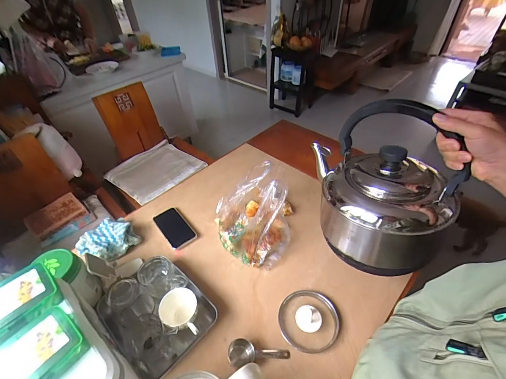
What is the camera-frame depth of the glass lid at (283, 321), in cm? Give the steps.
Edges: (309, 290), (309, 353)
Real size across the view ≈ 14.8 cm
Size in the image = 353 − 290 = 63 px
Focal length ≈ 270 px
Depth = focal length × real size ÷ size in the image = 270 × 14.8 ÷ 63 = 63.4 cm
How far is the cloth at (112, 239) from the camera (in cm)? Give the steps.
Edges: (81, 255), (129, 222)
Real size across the view ≈ 17.4 cm
Size in the image = √((129 − 81)² + (255 − 222)²) = 58 px
Depth = focal length × real size ÷ size in the image = 270 × 17.4 ÷ 58 = 81.0 cm
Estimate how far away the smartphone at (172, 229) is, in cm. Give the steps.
Edges: (163, 211), (186, 244)
Real size across the view ≈ 12.7 cm
Size in the image = √((186 − 163)² + (244 − 211)²) = 40 px
Depth = focal length × real size ÷ size in the image = 270 × 12.7 ÷ 40 = 85.7 cm
